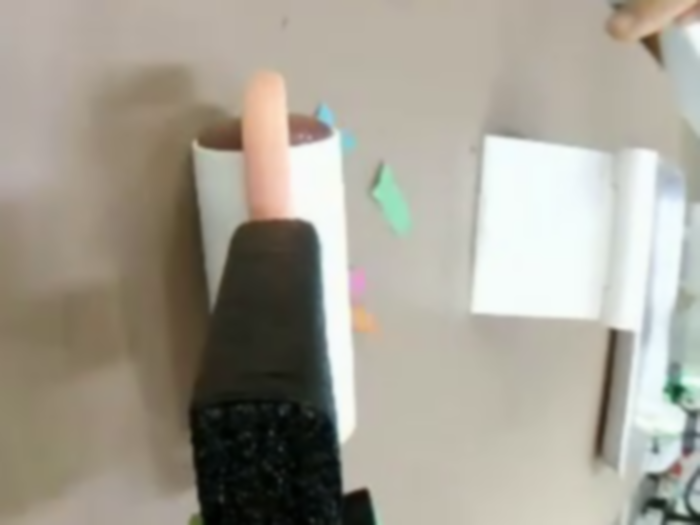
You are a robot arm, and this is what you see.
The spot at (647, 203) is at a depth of 487 mm.
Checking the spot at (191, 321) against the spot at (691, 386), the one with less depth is the spot at (191, 321).
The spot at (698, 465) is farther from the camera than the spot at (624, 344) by 1212 mm.
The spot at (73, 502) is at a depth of 229 mm.
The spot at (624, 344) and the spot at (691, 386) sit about 1989 mm from each other.
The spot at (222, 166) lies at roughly 240 mm from the camera.
